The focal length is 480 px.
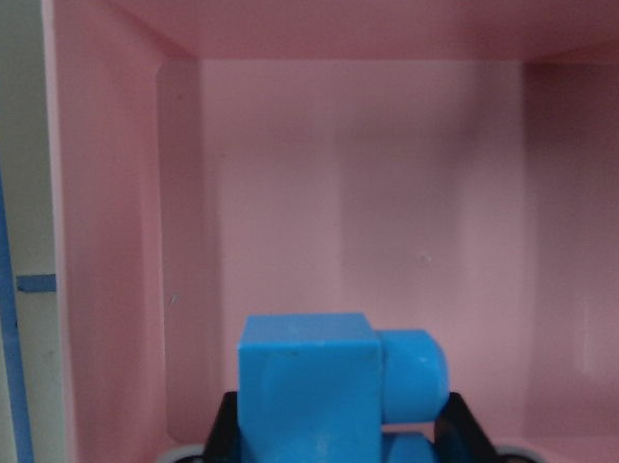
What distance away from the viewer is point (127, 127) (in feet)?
0.77

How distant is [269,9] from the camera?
8.27 inches

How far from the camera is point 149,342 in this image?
259 mm

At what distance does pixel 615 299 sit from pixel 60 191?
0.30m

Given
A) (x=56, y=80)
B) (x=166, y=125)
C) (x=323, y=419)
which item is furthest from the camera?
(x=166, y=125)

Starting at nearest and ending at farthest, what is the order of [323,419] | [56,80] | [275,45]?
[323,419] < [56,80] < [275,45]

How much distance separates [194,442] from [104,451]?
0.09 metres

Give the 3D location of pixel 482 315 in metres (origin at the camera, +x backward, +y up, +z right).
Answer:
(-0.287, -0.050, 0.103)

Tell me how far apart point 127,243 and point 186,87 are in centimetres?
9.7

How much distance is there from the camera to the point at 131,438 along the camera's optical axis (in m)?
0.23

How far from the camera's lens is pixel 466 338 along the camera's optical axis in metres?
0.29

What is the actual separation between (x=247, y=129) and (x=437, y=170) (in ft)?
0.36

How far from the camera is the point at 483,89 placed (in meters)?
0.28

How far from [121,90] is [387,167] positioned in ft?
0.48

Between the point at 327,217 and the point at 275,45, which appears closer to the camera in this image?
the point at 275,45

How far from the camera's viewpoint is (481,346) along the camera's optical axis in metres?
0.29

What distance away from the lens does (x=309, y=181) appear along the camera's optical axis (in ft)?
0.91

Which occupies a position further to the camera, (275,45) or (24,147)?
(24,147)

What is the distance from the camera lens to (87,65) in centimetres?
19.5

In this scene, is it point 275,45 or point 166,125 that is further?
point 166,125

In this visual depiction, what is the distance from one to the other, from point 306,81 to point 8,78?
0.551 ft

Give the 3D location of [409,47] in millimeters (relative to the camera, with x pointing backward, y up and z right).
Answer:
(-255, 97, 52)

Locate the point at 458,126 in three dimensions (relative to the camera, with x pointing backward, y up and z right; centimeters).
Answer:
(-27.7, 6.0, 8.5)
